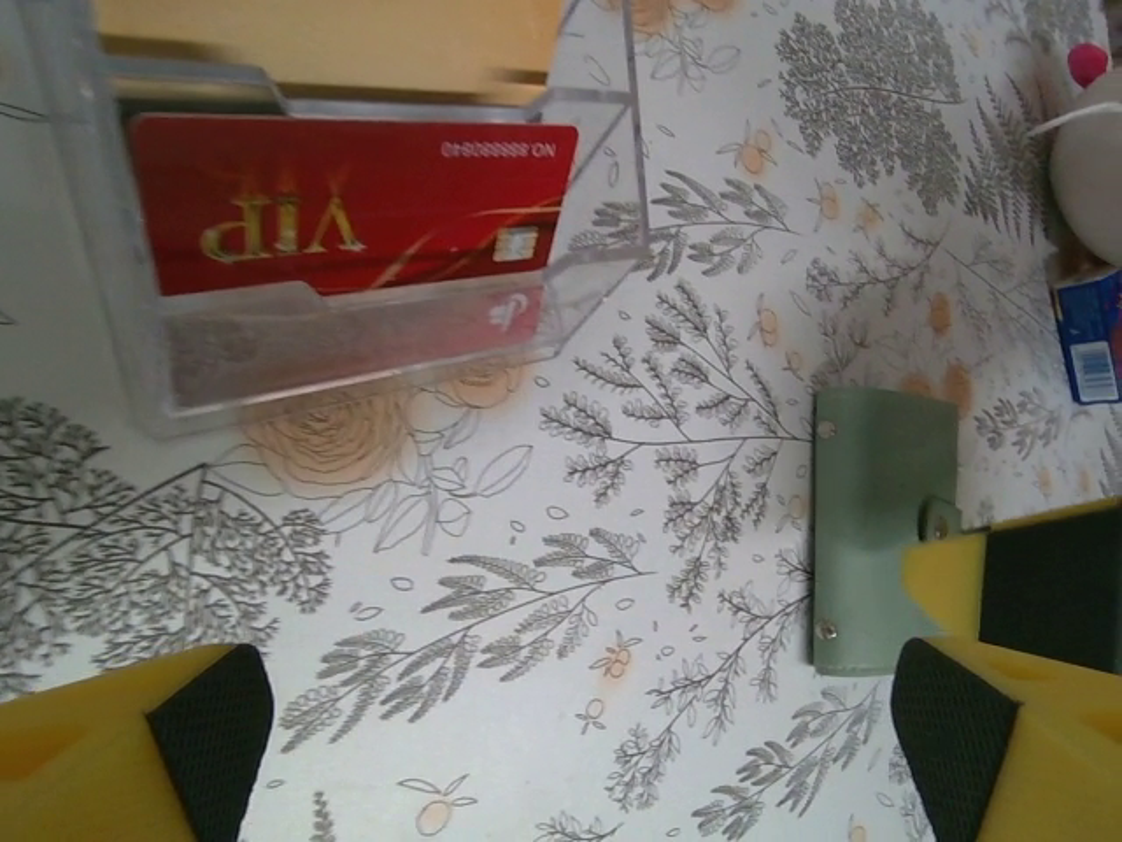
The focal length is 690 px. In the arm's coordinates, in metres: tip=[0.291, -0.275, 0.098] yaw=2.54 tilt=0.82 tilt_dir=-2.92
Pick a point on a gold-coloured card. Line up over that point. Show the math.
Gold-coloured card: pixel (333, 35)
Going straight down, the gripper lands at: (371, 603)
Error right in the image ≈ -0.026 m
Error up in the image ≈ 0.106 m
Image right, in the arm's axes = (cos(yaw), sin(yaw)) = (cos(2.54), sin(2.54)) = (-0.824, 0.566)
Image up, in the arm's axes = (-sin(yaw), cos(yaw)) = (-0.566, -0.824)
Move = error right × image right + error up × image up = -0.026 × (-0.824, 0.566) + 0.106 × (-0.566, -0.824) = (-0.039, -0.102) m
Target = tip + move = (0.291, -0.275) + (-0.039, -0.102) = (0.252, -0.377) m
Length of the move = √((-0.039)² + (-0.102)²) = 0.109 m
Lined up before the move (within 0.02 m)? 0.109 ≥ 0.02, so no
